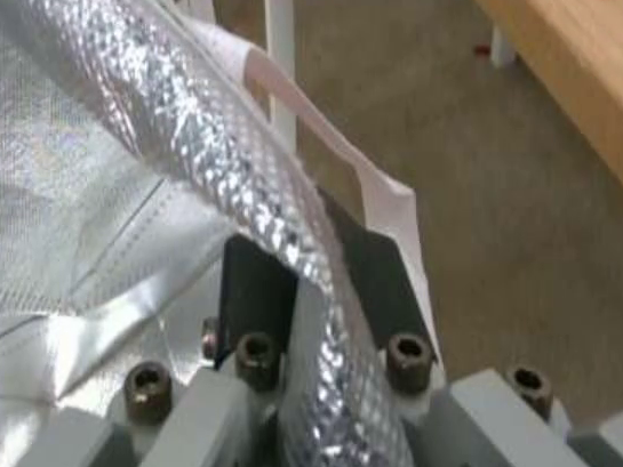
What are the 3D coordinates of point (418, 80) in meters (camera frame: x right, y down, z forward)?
(0.239, -0.262, 1.278)

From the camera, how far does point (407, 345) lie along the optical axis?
104 mm

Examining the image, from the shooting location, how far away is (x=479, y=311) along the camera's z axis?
990mm

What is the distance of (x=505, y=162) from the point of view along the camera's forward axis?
3.754ft

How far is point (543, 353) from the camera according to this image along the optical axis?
3.097 ft

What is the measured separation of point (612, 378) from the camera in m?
0.92

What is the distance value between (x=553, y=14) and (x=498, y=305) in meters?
0.83

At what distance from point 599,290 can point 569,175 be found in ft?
0.65

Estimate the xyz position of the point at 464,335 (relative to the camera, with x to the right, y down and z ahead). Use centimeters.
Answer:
(25.4, 12.8, 96.9)

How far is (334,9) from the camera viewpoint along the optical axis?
1.43 m

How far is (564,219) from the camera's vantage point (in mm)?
1068

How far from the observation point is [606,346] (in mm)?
944

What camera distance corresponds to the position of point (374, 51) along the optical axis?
4.391ft

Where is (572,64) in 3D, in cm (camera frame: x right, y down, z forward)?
(9.1, -4.5, 20.3)
